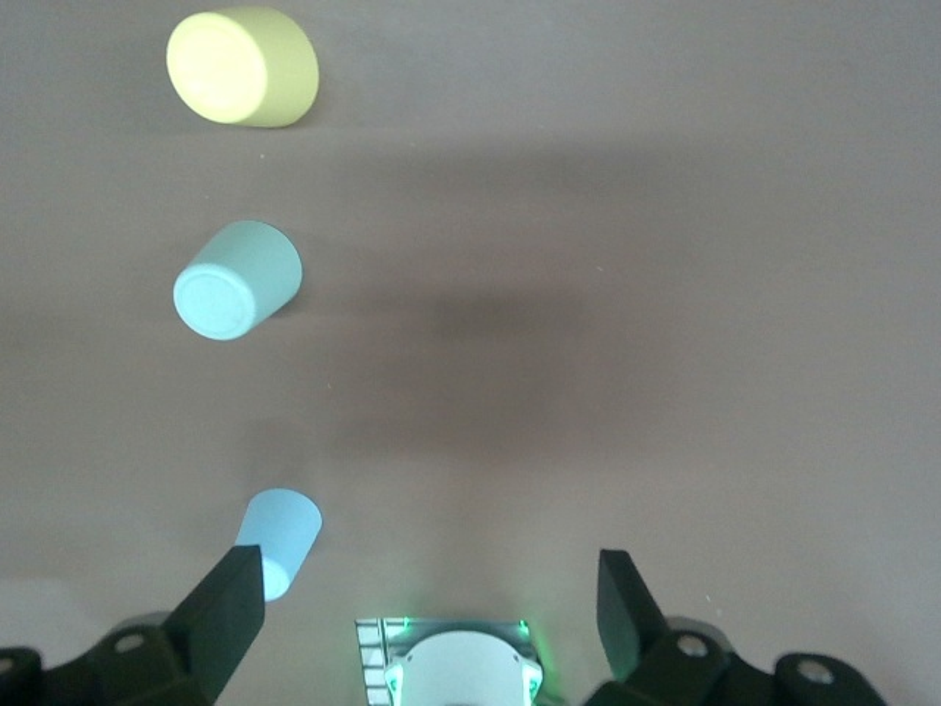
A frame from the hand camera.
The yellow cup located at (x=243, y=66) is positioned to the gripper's left.
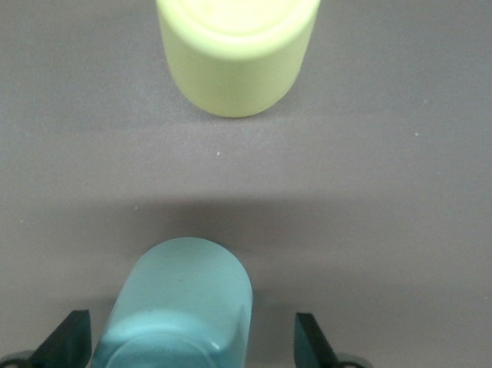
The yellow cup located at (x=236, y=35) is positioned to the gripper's right.
